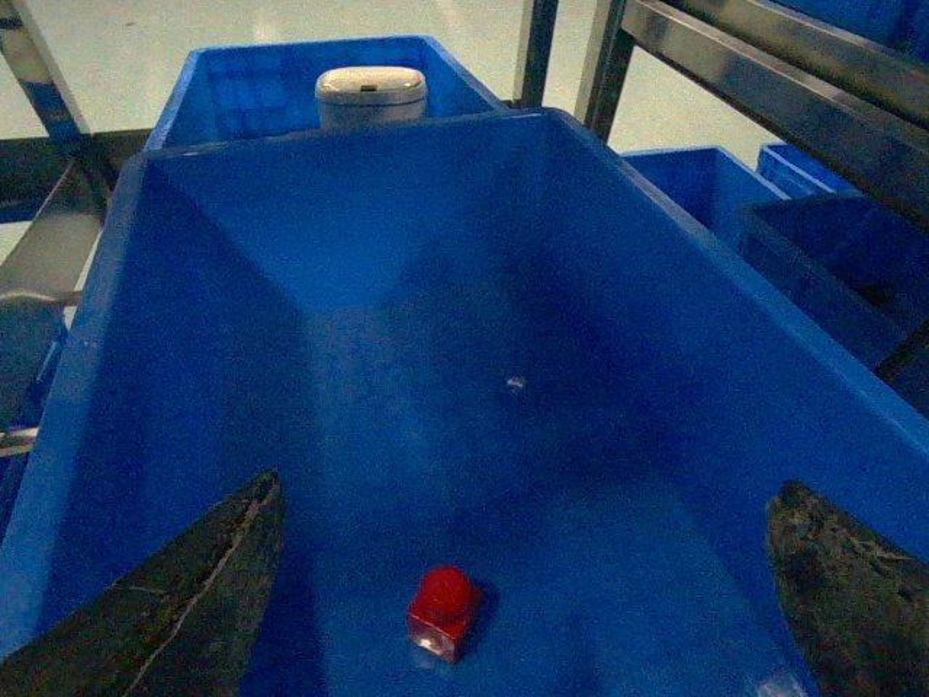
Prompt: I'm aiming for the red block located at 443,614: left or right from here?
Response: left

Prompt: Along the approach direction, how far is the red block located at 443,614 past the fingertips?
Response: 0.115 metres

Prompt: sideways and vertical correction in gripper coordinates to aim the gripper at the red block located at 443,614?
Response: left by 0.027 metres, down by 0.195 metres

